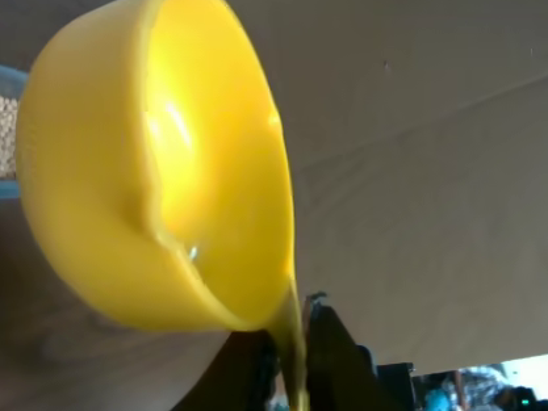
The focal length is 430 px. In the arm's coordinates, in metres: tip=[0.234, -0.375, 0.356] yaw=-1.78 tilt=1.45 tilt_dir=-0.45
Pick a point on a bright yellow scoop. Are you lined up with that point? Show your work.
Bright yellow scoop: pixel (107, 208)
Spot straight below the gripper: left of the image
Offset right in the image: about -0.045 m, after correcting for the viewing angle (in raw pixels, the point is right of the landing spot)
Offset up in the image: about 0.006 m
Image right, in the arm's axes = (cos(yaw), sin(yaw)) = (cos(-1.78), sin(-1.78)) = (-0.208, -0.978)
Image up, in the arm's axes = (-sin(yaw), cos(yaw)) = (0.978, -0.208)
Move = offset right * image right + offset up * image up = -0.045 * (-0.208, -0.978) + 0.006 * (0.978, -0.208) = (0.015, 0.043) m
New position = tip + move = (0.234, -0.375) + (0.015, 0.043) = (0.249, -0.332) m
Length of the move = sqrt(0.015^2 + 0.043^2) = 0.046 m
Lined up (within 0.02 m)? 0.046 >= 0.02, so no
